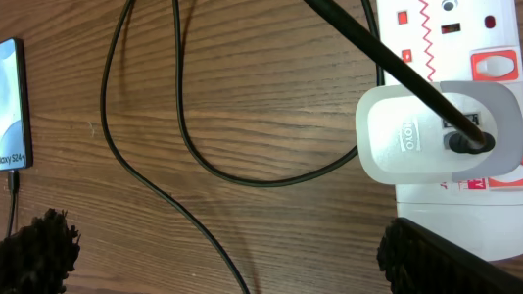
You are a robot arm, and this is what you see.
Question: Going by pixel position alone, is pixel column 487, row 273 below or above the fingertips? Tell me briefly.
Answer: Pixel column 487, row 273 appears below the fingertips in the image.

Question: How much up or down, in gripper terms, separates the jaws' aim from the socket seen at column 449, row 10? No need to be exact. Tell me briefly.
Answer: 5 centimetres up in the wrist view.

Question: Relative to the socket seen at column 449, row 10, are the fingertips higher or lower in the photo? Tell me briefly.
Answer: The fingertips are lower in the photo.

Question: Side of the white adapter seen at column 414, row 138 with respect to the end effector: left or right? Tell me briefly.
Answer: Right, as far as I can tell.

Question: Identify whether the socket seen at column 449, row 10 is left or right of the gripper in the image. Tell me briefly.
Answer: Looks like right.

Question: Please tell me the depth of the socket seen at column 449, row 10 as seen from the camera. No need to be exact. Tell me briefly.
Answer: 17 centimetres.

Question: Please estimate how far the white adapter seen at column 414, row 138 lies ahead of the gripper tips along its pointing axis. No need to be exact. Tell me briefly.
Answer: About 6 centimetres, forward only.

